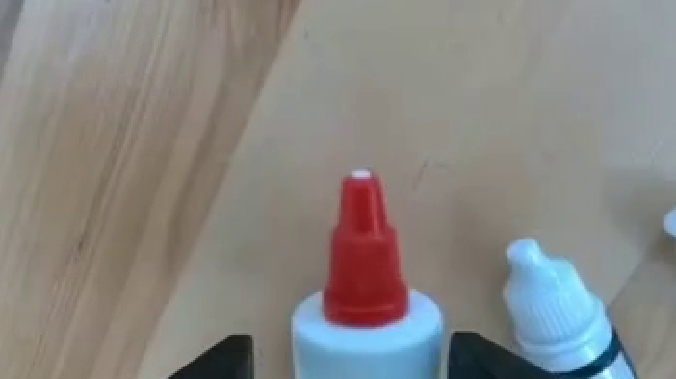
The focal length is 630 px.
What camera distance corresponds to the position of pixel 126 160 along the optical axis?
11.8 cm

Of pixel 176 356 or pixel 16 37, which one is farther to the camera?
pixel 176 356

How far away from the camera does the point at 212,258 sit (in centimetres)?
12.5

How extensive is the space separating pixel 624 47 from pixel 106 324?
0.381 ft

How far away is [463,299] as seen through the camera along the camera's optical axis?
0.442ft

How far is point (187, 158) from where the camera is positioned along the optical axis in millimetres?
119

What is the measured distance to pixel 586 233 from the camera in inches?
5.27

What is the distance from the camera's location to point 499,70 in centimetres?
12.2

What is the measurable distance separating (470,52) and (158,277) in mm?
75

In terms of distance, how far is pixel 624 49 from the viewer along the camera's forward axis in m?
0.124

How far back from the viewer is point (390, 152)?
124mm

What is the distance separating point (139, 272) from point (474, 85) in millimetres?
75

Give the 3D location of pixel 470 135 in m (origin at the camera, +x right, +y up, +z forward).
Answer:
(0.026, 0.010, 0.125)

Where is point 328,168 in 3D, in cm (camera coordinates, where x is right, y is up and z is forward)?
(-0.2, 0.4, 12.3)

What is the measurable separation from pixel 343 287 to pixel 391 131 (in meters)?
0.035

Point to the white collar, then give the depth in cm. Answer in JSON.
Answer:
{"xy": [368, 362], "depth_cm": 9.8}

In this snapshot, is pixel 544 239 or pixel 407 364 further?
pixel 544 239
